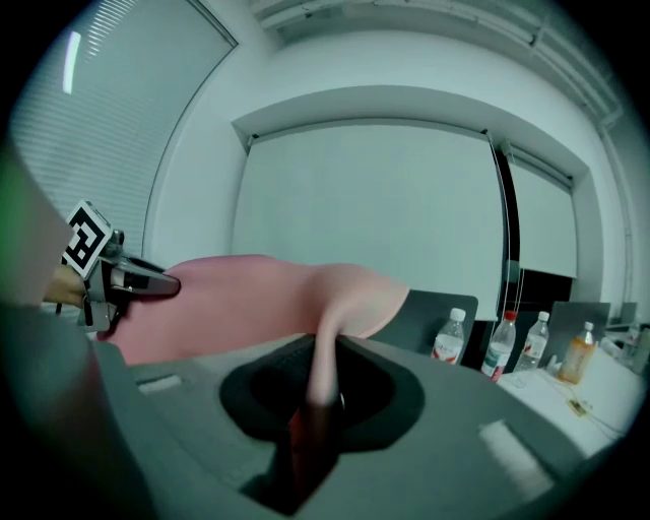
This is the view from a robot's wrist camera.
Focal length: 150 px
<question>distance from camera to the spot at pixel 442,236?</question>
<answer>Close to 48.5 centimeters.</answer>
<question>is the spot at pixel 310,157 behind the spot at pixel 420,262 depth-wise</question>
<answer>yes</answer>
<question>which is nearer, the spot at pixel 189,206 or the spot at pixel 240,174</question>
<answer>The closer one is the spot at pixel 189,206.</answer>
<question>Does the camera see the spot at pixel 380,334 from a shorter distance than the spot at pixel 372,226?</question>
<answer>yes</answer>
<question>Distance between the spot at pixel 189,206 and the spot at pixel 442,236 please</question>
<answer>105.6 centimeters or so.</answer>
